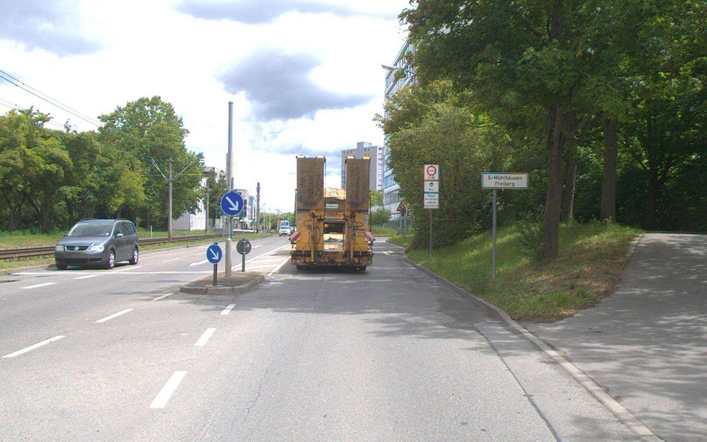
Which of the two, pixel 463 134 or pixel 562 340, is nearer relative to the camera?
pixel 562 340

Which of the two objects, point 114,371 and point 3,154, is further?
point 3,154

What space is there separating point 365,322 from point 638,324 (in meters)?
4.08

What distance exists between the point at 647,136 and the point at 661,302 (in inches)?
1005

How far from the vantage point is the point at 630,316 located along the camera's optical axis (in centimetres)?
1080

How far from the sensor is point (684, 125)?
107 feet

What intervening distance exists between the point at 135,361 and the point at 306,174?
13558 mm

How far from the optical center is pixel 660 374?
279 inches

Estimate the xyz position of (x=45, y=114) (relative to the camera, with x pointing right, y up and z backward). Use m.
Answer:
(-20.31, 6.70, -46.68)

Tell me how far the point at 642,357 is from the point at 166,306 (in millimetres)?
8149

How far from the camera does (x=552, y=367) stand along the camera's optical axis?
752 centimetres

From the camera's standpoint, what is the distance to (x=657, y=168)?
34228 millimetres

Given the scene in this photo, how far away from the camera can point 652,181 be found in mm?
34796

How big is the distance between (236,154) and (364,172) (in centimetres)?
445

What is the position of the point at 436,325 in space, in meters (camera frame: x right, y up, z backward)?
(1.29, -1.54, -10.82)

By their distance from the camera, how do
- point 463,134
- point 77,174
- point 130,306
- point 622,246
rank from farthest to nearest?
point 77,174, point 463,134, point 622,246, point 130,306

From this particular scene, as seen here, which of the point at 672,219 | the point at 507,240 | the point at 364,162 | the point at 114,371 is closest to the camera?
the point at 114,371

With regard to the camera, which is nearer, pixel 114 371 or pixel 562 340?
pixel 114 371

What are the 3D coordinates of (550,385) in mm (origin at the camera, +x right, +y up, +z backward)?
(1908, -1515, -6744)

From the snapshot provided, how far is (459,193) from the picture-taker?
104 feet

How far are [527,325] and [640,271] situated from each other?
448cm

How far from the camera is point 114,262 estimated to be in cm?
2362

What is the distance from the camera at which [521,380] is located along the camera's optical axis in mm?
6951
